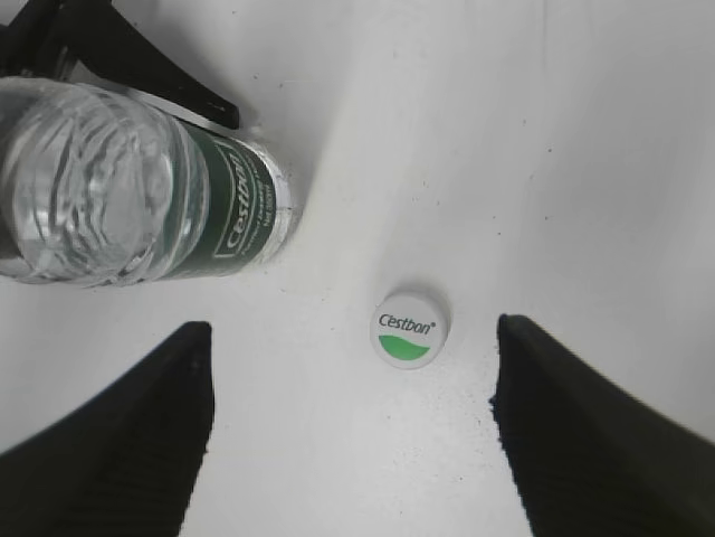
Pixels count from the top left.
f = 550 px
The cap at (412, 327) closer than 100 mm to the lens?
No.
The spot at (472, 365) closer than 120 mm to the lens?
No.
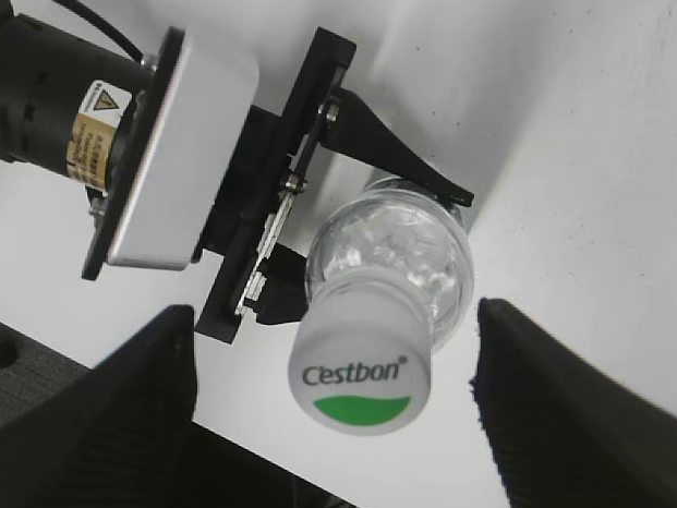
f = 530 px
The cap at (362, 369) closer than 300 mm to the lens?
Yes.
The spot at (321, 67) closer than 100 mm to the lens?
No.
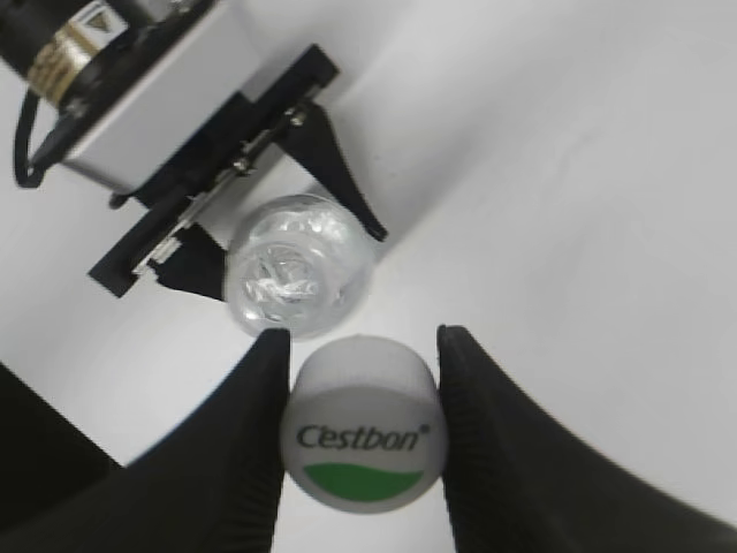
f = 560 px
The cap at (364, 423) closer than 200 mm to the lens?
Yes.
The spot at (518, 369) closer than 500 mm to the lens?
Yes.
